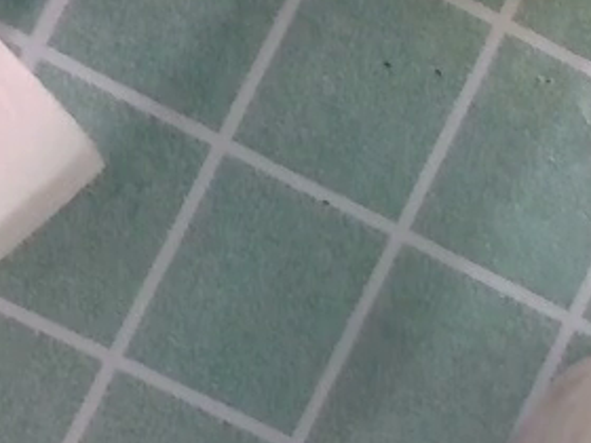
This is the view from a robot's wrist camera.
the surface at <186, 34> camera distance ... 0.279 m
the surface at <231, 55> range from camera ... 0.278 m
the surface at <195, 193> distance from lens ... 0.273 m
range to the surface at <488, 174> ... 0.276 m
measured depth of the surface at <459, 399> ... 0.269 m
